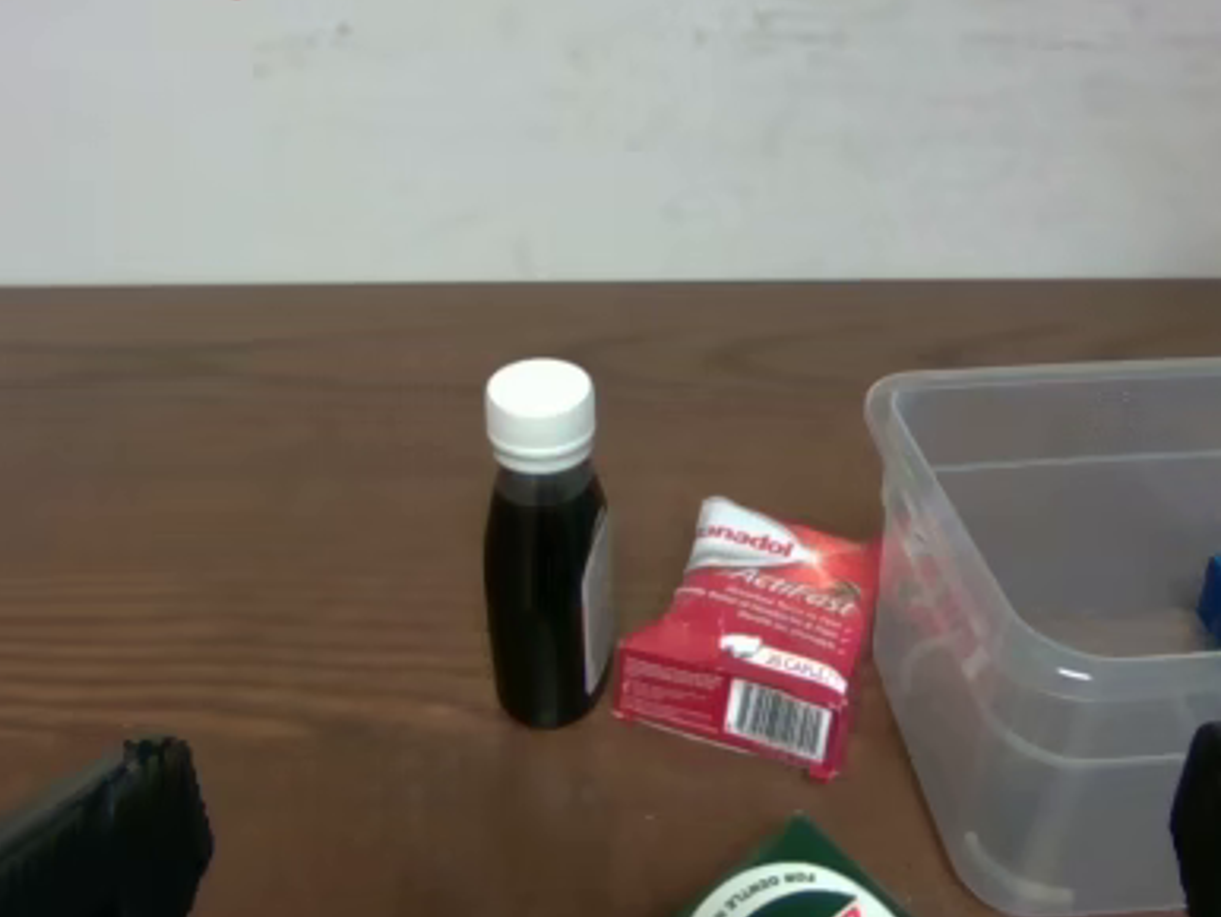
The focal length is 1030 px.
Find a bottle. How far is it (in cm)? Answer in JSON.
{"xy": [548, 510], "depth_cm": 28.3}
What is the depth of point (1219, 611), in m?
0.33
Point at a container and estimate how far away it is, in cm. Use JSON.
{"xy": [1077, 475], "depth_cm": 31.2}
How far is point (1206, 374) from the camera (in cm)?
30.0
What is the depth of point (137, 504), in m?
0.42
